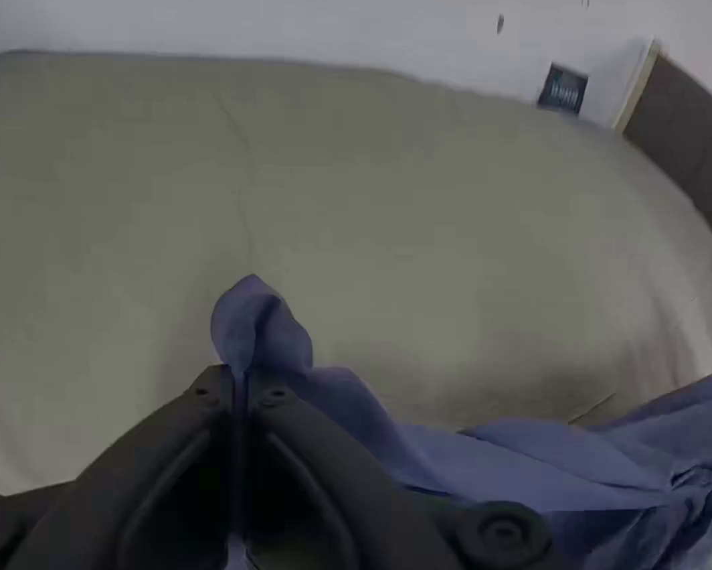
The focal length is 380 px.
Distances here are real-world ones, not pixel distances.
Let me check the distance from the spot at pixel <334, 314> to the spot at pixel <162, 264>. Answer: My estimate is 0.181m.
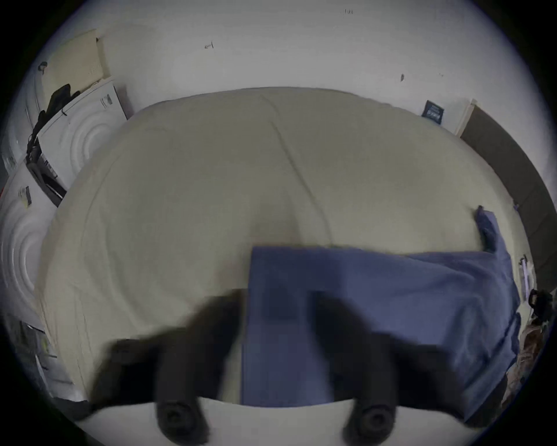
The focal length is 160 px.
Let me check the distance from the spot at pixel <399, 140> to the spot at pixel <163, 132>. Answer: My estimate is 0.594m.
